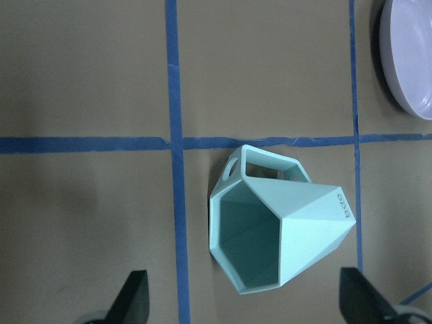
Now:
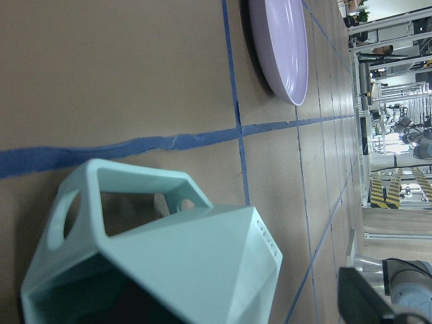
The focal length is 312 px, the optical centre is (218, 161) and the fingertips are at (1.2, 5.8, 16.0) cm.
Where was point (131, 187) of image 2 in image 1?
[263, 163]
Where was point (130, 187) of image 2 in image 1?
[262, 163]
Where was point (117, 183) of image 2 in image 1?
[255, 159]
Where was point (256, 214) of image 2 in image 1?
[339, 190]
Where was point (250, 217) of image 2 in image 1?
[332, 190]
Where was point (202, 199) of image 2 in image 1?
[304, 177]
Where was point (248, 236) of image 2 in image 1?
[325, 196]
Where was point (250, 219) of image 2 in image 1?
[332, 190]
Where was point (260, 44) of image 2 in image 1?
[386, 67]
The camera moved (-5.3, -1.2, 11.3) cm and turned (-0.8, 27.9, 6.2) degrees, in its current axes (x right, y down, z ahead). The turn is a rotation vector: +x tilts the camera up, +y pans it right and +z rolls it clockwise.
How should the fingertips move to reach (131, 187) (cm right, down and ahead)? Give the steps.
Match in image 1: (263, 163)
Lens distortion: small
Corrected for the turn = (263, 163) rotated by (0.8, -27.9, -6.2) degrees = (106, 162)
Parallax in x = 106 - 131 = -25 px
Pixels from centre = 106 - 218 = -112 px
Depth = (focal length * move right - pixels from centre * move ahead) / parallax = (312 * (-5.3) - (-112) * 11.3) / (-25) = (-1653.6 - (-1265.6)) / (-25) = -388 / (-25) = 15.5 cm
Right of the camera = (x - centre x) * depth / focal length = (131 - 218) * 15.5 / 312 = -4.3 cm
Down from the camera = (y - centre y) * depth / focal length = (187 - 161) * 15.5 / 312 = 1.3 cm
From the fingertips = (right, down, depth) - fingertips = (-4.3, 1.3, 15.5) - (1.2, 5.8, 16.0) = (-5.5, -4.5, -0.5) cm
Between the fingers? no
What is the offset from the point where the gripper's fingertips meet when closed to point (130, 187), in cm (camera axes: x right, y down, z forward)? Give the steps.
Match in image 1: (262, 163)
Lens distortion: small
Corrected for the turn = (262, 163) rotated by (0.8, -27.9, -6.2) degrees = (105, 162)
Parallax in x = 105 - 130 = -25 px
Pixels from centre = 105 - 218 = -113 px
Depth = (focal length * move right - pixels from centre * move ahead) / parallax = (312 * (-5.3) - (-113) * 11.3) / (-25) = (-1653.6 - (-1276.9)) / (-25) = -376.7 / (-25) = 15.1 cm
Right of the camera = (x - centre x) * depth / focal length = (130 - 218) * 15.1 / 312 = -4.3 cm
Down from the camera = (y - centre y) * depth / focal length = (187 - 161) * 15.1 / 312 = 1.3 cm
From the fingertips = (right, down, depth) - fingertips = (-4.3, 1.3, 15.1) - (1.2, 5.8, 16.0) = (-5.5, -4.5, -0.9) cm
Between the fingers? no
